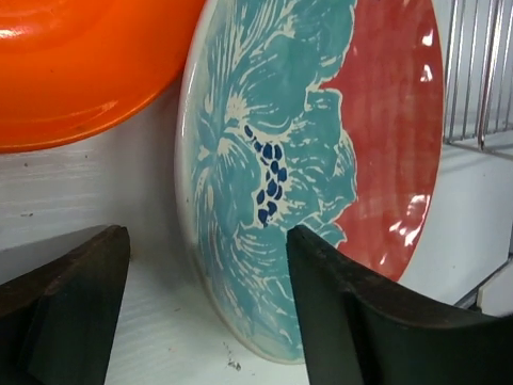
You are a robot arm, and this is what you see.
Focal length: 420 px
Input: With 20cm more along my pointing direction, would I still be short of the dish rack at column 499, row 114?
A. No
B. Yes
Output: B. Yes
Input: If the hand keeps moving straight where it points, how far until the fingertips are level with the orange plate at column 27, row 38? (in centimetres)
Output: 2.3cm
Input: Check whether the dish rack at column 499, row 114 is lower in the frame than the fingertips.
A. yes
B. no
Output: B. no
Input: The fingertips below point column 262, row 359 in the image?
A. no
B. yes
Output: A. no
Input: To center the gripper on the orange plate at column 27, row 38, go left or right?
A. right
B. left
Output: B. left
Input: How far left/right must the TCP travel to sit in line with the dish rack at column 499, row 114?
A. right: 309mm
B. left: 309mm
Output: A. right: 309mm
